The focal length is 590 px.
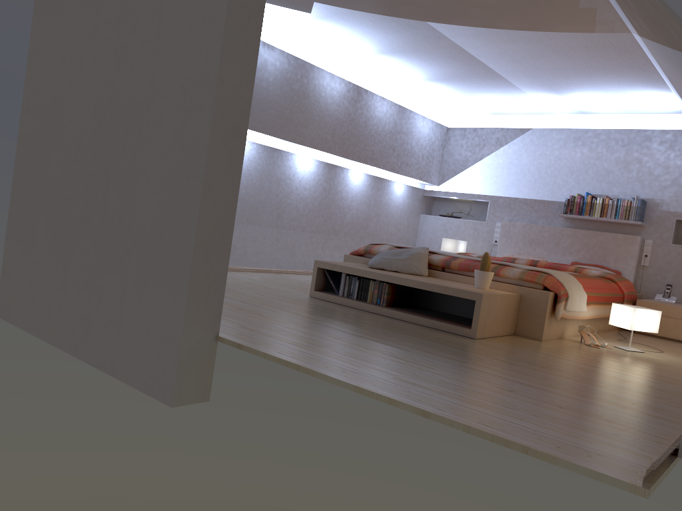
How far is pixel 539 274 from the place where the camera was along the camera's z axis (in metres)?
4.43

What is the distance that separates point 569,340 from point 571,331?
29 cm

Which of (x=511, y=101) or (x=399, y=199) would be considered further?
(x=399, y=199)

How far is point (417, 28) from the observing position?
199 inches

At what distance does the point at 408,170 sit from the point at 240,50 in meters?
5.16

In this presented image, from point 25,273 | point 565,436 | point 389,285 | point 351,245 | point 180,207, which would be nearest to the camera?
point 565,436

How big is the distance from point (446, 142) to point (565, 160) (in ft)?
5.60

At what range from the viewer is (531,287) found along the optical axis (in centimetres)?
446

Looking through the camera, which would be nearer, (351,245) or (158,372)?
(158,372)

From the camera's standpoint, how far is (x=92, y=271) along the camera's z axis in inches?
126

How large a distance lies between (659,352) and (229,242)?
3.59 m

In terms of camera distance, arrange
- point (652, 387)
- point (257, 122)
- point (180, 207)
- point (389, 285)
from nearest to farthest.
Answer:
point (180, 207) < point (652, 387) < point (389, 285) < point (257, 122)

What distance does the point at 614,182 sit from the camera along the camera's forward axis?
686 centimetres

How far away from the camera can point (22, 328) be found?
3675 mm

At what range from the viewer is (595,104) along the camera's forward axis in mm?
6630

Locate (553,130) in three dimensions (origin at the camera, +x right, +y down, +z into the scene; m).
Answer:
(2.64, -1.56, 7.34)

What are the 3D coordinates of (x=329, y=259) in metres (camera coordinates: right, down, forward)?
(-0.14, 0.05, 7.05)

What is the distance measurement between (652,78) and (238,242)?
4208 millimetres

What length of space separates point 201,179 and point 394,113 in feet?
16.4

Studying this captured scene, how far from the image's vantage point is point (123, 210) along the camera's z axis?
303cm

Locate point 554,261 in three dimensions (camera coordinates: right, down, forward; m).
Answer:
(2.58, 0.08, 7.14)

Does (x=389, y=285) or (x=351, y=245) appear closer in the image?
(x=389, y=285)

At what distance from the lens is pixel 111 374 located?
3017 mm
